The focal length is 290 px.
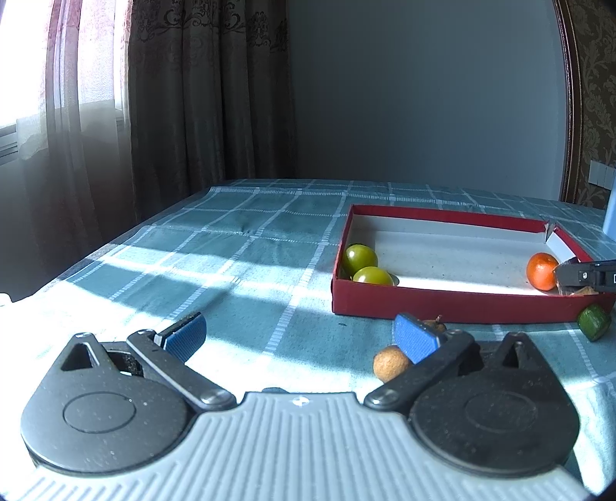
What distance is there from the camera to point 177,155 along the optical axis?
81.4cm

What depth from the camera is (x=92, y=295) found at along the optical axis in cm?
24.9

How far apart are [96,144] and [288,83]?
0.93 metres

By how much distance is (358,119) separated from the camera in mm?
1168

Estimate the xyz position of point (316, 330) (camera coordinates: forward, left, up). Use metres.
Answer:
(0.213, -0.011, -0.065)

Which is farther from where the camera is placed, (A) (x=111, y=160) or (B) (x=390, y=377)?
(A) (x=111, y=160)

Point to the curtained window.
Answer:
[35,96]

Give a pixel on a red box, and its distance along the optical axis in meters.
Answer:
[443,305], 0.197 meters

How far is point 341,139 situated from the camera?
4.073 feet

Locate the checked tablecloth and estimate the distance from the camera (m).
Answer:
[270, 231], 0.384 m

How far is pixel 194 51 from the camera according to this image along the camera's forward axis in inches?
27.12

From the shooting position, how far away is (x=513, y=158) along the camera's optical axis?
0.89m

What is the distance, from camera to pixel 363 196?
1.702 feet

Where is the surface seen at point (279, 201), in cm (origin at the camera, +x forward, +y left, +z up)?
(51.2, 3.9, 7.8)

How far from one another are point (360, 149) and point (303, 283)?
1.09m

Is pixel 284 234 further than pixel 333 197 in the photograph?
No

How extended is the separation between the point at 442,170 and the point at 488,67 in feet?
1.68

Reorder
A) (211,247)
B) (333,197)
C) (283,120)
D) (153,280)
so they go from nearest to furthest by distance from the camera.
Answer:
(153,280) → (211,247) → (333,197) → (283,120)

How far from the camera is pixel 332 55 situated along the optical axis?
1.09 meters

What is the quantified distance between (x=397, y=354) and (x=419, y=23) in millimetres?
1299
